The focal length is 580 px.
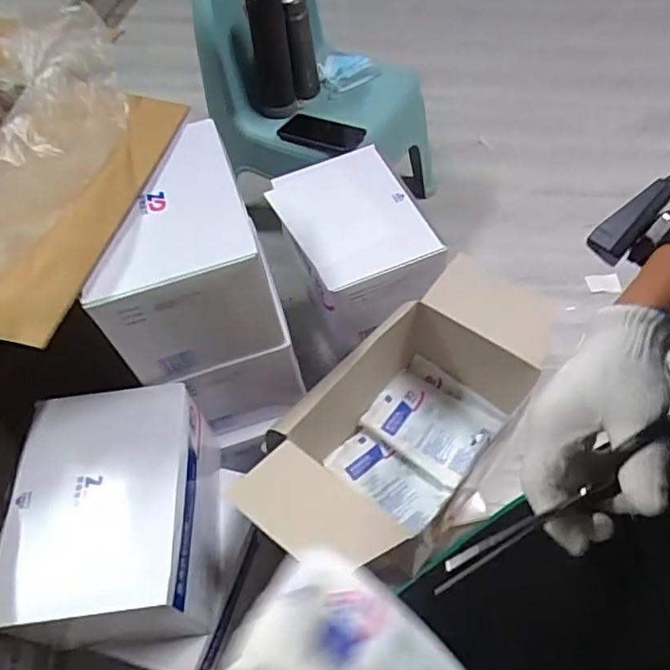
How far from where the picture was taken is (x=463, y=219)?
4.834ft

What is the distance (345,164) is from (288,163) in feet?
0.741

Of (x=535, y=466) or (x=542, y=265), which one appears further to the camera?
(x=542, y=265)

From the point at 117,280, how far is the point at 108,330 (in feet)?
0.205

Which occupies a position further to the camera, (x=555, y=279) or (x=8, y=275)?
(x=555, y=279)

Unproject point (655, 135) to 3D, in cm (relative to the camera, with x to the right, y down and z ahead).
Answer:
(90.8, -56.6, 159.3)

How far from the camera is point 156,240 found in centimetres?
69.4

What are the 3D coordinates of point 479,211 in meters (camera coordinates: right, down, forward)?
(0.381, -0.327, 1.511)

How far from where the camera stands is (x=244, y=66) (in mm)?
1140

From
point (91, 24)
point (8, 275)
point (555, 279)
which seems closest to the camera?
point (8, 275)

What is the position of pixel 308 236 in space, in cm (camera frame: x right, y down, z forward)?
(-4.0, -15.1, 88.9)

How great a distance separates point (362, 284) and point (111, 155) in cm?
37.2

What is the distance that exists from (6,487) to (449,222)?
3.586 feet

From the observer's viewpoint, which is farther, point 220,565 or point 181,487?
point 220,565

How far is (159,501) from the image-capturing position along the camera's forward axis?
2.261 ft

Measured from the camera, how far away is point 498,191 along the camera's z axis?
153.4 cm

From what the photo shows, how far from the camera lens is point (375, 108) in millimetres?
1303

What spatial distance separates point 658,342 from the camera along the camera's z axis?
37.2cm

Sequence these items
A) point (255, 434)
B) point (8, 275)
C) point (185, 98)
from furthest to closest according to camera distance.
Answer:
1. point (185, 98)
2. point (255, 434)
3. point (8, 275)

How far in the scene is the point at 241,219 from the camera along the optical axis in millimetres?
693

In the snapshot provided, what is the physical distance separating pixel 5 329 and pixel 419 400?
567 mm

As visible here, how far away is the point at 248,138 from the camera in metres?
1.140

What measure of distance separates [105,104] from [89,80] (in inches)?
1.86
